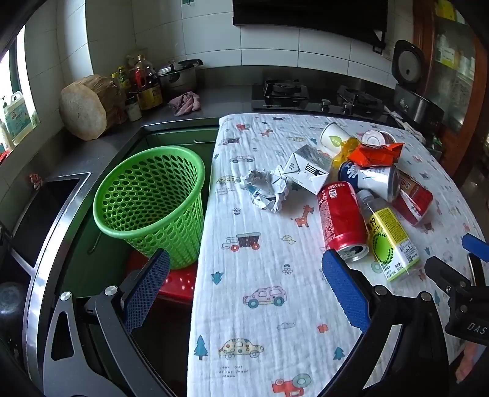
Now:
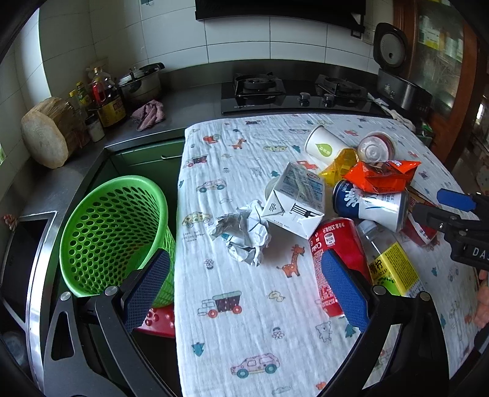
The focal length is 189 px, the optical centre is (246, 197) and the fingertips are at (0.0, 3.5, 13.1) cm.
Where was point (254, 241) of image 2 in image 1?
[276, 189]
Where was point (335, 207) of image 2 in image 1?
[340, 178]
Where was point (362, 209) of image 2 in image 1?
[360, 179]
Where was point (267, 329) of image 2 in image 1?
[279, 264]
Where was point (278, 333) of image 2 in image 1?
[288, 269]
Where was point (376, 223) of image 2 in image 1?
[371, 192]
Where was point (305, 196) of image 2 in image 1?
[316, 161]
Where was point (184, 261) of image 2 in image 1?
[215, 208]
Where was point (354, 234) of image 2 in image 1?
[352, 192]
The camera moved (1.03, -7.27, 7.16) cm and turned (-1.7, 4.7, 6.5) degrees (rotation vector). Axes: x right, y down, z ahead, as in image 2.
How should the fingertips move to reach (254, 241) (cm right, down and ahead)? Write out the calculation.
Same point in image 1: (276, 189)
Lens distortion: small
Without the rotation = (276, 189) rotated by (1.7, -4.7, -6.5) degrees = (259, 181)
Disparity in y = 181 − 241 = -60 px
Pixels from centre = 181 − 197 = -16 px
Depth = (focal length × move down − pixels from centre × move ahead) / disparity = (189 × (-7.27) − (-16) × 7.16) / (-60) = (-1374.03 − (-114.56)) / (-60) = -1259.47 / (-60) = 21.0 cm
Right of the camera = (x − centre x) × depth / focal length = (254 − 246) × 21.0 / 189 = 0.9 cm
Down from the camera = (y − centre y) × depth / focal length = (241 − 197) × 21.0 / 189 = 4.9 cm
From the fingertips = (right, down, depth) − fingertips = (0.9, 4.9, 21.0) − (0.0, 3.5, 13.1) = (0.9, 1.4, 7.9) cm
Between the fingers? no
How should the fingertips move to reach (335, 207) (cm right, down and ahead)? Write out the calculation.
Same point in image 1: (340, 178)
Lens distortion: too large to triangulate
Depth by eye ≈ 25.3 cm
Right of the camera ≈ 12.9 cm
Down from the camera ≈ 1.4 cm
From the fingertips = (right, down, depth) − fingertips = (12.9, 1.4, 25.3) − (0.0, 3.5, 13.1) = (12.9, -2.1, 12.2) cm
Between the fingers? no
